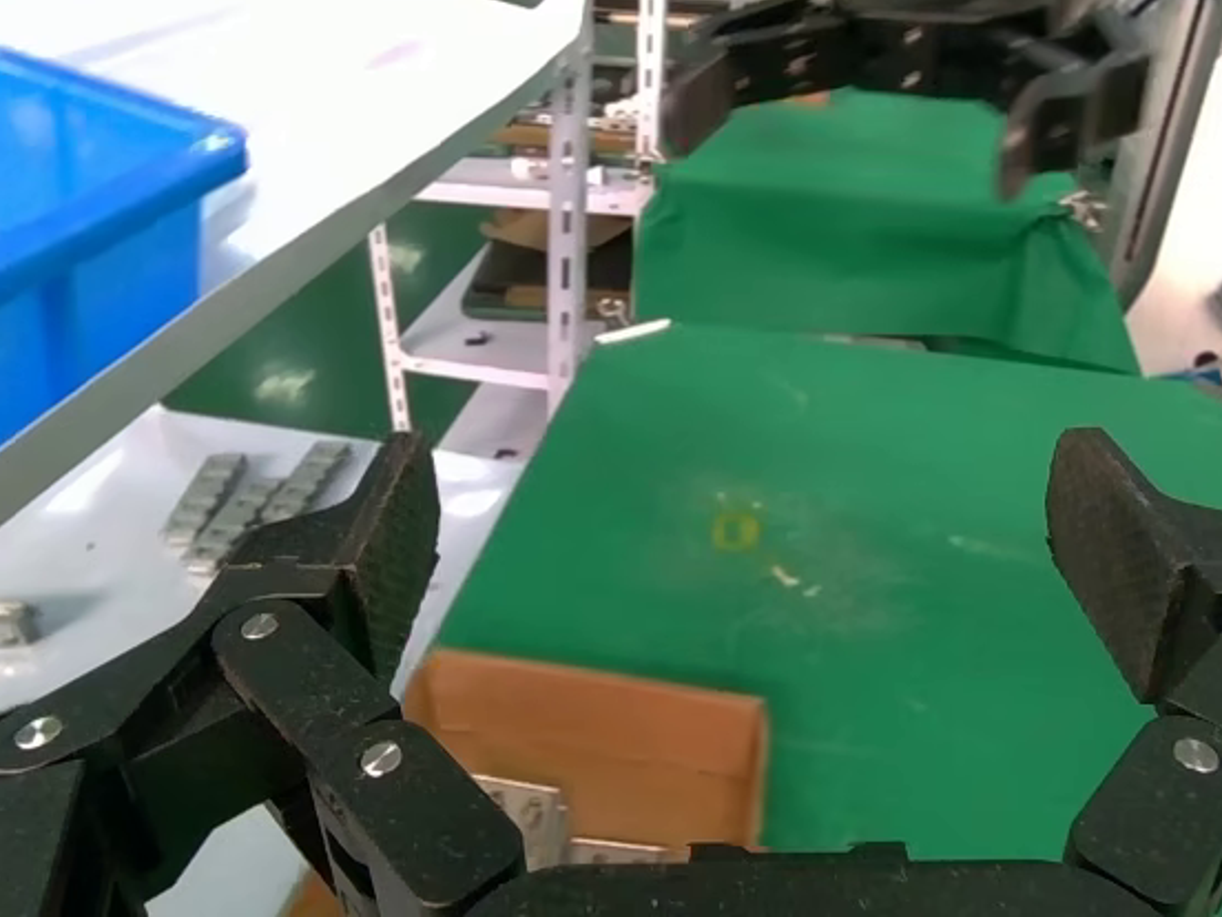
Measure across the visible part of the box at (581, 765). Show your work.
Actual span ≈ 7.9 cm
Opposite edges: (571, 833), (596, 671)
Apparent span = √((596 − 571)² + (833 − 671)²) = 164 px
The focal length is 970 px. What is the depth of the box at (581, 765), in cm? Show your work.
Depth = focal length × actual span ÷ apparent span = 970 × 7.9 ÷ 164 = 46.7 cm
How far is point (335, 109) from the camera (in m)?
0.525
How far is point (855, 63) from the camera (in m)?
0.341
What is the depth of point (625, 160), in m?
1.618
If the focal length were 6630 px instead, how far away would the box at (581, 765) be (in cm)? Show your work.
Depth = focal length × actual span ÷ apparent span = 6630 × 7.9 ÷ 164 = 319.4 cm
